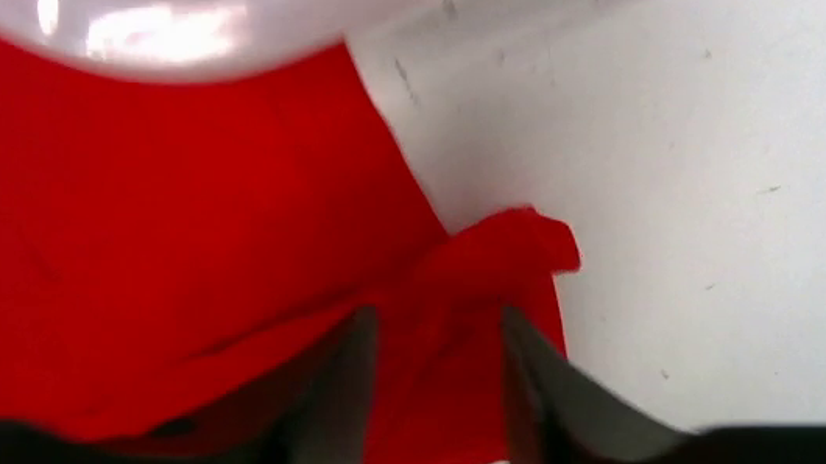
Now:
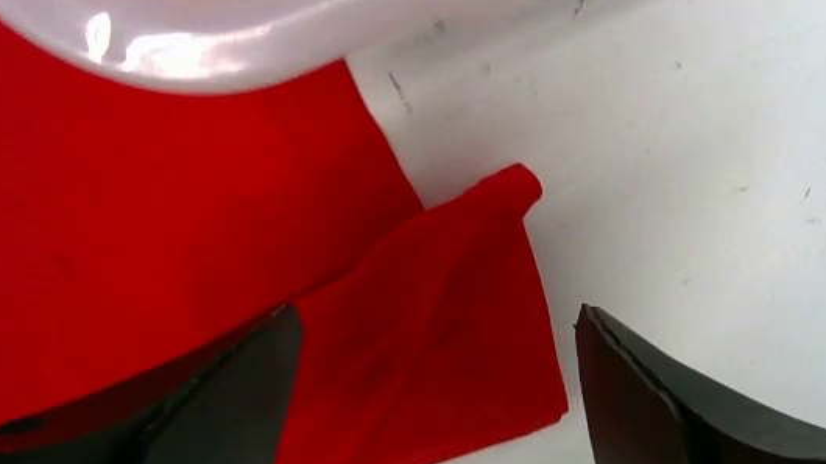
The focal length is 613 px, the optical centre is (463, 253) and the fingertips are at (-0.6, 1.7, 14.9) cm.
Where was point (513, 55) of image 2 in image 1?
[529, 41]
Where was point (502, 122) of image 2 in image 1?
[516, 116]
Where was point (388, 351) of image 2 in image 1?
[394, 362]
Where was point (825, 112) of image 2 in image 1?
out of view
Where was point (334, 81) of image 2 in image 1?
[333, 67]
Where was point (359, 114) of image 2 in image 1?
[362, 104]
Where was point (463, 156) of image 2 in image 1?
[475, 154]
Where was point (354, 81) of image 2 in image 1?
[356, 67]
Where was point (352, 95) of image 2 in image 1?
[355, 83]
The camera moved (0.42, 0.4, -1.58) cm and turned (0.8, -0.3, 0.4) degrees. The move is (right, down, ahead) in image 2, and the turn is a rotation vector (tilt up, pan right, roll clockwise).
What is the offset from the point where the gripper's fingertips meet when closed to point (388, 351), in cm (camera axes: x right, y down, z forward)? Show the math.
In image 1: (394, 362)
Lens distortion: small
With the camera's turn undone = (394, 362) rotated by (-0.8, 0.3, -0.4) degrees = (398, 371)
Parallax in y = 371 - 351 = 20 px
Pixels from centre = 371 - 253 = 118 px
Depth = (focal length × move down - pixels from centre × move ahead) / parallax = (613 × 0.4 - 118 × (-1.58)) / 20 = (245.2 - (-186.44)) / 20 = 431.64 / 20 = 21.6 cm
Right of the camera = (x - centre x) × depth / focal length = (388 - 463) × 21.6 / 613 = -2.6 cm
Down from the camera = (y - centre y) × depth / focal length = (351 - 253) × 21.6 / 613 = 3.5 cm
From the fingertips = (right, down, depth) - fingertips = (-2.6, 3.5, 21.6) - (-0.6, 1.7, 14.9) = (-2.0, 1.8, 6.7) cm
Is that point where the fingertips would close? no
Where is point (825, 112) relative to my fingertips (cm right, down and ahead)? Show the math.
In image 1: out of view, so can't triangulate
Depth by eye ≈ 21.9 cm
Right of the camera ≈ 13.1 cm
Down from the camera ≈ -5.1 cm
From the fingertips = (right, down, depth) - fingertips = (13.1, -5.1, 21.9) - (-0.6, 1.7, 14.9) = (13.7, -6.8, 7.0) cm
Is that point where the fingertips would close? no
